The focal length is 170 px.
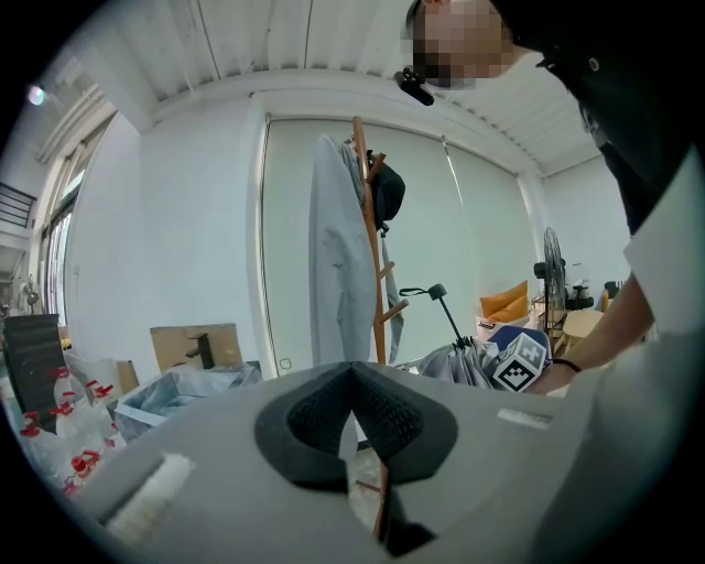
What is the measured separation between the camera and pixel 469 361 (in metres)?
0.28

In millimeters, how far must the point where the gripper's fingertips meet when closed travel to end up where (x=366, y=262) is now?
129

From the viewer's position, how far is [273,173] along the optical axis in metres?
0.94

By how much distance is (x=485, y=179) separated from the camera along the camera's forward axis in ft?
5.05

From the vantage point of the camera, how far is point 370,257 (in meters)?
0.22

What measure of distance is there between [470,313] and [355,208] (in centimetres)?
160.2

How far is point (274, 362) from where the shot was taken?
87.0 centimetres

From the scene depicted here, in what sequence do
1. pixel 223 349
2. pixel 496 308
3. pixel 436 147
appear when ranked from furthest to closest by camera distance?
pixel 436 147
pixel 496 308
pixel 223 349

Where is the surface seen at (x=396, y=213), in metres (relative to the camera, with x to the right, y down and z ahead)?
(0.127, -0.196, 0.454)

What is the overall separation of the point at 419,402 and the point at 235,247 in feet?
2.99

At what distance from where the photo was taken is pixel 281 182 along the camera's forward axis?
0.95 meters

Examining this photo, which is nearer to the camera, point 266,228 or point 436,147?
point 266,228

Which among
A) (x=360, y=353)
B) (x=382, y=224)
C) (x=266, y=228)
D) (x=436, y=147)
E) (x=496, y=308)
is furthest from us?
(x=436, y=147)

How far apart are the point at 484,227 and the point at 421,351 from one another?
142.7 centimetres

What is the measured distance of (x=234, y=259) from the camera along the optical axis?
2.319 ft

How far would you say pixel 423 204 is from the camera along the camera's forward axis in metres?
1.25

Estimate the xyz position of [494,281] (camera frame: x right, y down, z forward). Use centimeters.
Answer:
(148.6, 0.9, 143.7)

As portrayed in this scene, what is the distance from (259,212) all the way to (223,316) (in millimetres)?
625

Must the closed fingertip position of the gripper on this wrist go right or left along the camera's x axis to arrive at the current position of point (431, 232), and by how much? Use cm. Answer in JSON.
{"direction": "right", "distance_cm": 63.2}

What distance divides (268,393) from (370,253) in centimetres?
19.3

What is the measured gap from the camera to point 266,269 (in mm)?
897

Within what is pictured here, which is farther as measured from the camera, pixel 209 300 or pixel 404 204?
pixel 404 204

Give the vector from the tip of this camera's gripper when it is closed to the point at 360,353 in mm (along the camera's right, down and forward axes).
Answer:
(4, 43, 102)

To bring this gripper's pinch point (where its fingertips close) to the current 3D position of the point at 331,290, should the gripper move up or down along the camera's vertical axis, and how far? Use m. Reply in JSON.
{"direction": "up", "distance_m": 0.042}

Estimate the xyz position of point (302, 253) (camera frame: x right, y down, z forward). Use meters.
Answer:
(-0.292, -0.158, 0.952)

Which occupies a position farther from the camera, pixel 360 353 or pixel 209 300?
pixel 209 300

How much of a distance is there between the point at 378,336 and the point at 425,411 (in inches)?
13.79
